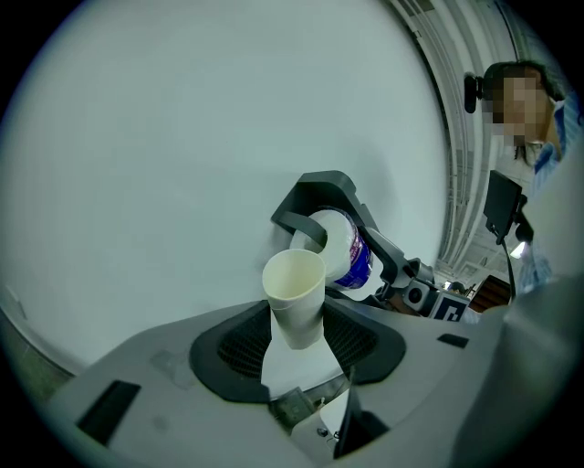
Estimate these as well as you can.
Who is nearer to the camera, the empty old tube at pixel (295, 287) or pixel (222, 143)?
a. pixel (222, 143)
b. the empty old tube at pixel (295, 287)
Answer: b
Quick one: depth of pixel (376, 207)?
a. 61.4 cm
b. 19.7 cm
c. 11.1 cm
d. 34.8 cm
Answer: d
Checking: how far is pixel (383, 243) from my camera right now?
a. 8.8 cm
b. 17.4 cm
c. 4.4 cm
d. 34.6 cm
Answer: b
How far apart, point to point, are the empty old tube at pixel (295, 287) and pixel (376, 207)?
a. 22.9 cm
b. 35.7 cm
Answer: b
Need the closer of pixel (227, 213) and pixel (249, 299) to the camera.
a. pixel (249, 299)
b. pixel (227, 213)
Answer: b
